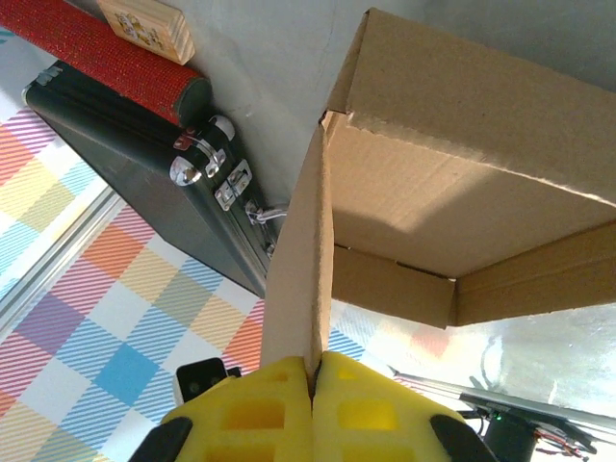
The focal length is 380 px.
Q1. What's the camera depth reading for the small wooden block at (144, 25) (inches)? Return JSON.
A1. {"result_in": 8.9}

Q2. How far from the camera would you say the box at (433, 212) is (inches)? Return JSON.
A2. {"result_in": 8.0}

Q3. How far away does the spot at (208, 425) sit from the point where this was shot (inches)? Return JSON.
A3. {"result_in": 2.4}

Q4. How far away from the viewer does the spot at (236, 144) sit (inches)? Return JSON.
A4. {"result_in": 11.8}

